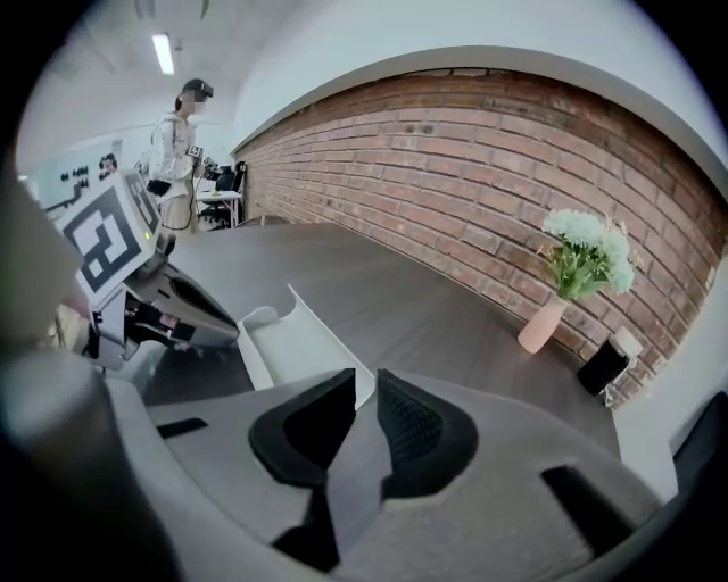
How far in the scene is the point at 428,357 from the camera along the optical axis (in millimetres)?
230

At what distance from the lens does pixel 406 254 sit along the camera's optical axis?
60.7cm

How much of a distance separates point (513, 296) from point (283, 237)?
2.370 ft

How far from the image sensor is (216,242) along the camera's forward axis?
400mm

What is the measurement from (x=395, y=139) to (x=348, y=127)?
0.300 meters

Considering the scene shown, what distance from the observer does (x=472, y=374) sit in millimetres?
211

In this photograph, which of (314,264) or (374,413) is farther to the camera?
(314,264)

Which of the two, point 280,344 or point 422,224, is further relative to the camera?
point 422,224

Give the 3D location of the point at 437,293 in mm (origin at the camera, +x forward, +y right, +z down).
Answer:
(403, 176, 20)

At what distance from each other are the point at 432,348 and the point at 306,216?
3.443 feet

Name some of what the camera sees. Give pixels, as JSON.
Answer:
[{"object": "person", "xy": [176, 138]}]

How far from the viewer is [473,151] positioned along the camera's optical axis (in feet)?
1.204

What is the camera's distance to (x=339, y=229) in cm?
74.1

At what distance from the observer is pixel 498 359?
0.242 m

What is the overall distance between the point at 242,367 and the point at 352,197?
75.1 cm

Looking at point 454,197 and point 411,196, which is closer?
point 454,197

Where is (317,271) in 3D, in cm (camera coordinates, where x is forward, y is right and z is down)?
(37.8, -10.7, -3.3)

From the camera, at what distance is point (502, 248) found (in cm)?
39.1
